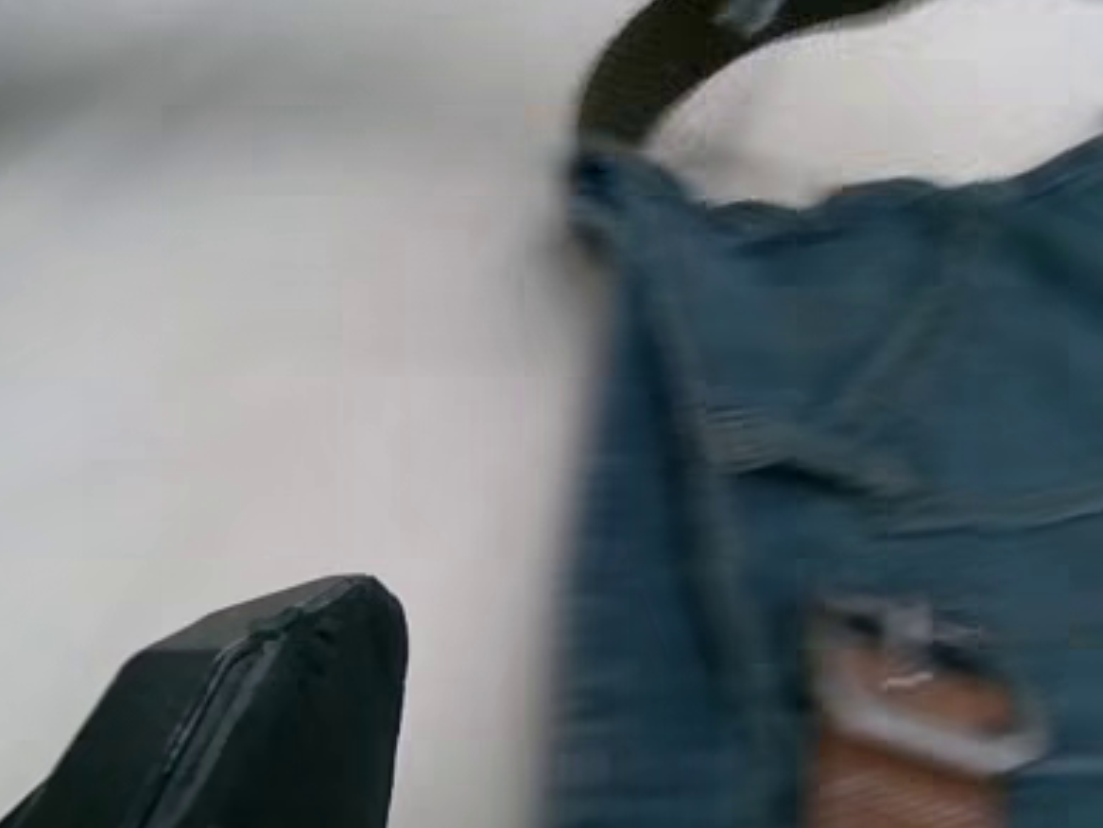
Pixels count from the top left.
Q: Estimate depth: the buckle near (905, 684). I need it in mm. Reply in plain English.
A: The camera is 186 mm from the buckle near (905, 684).
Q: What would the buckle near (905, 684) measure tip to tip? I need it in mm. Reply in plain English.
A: About 46 mm.
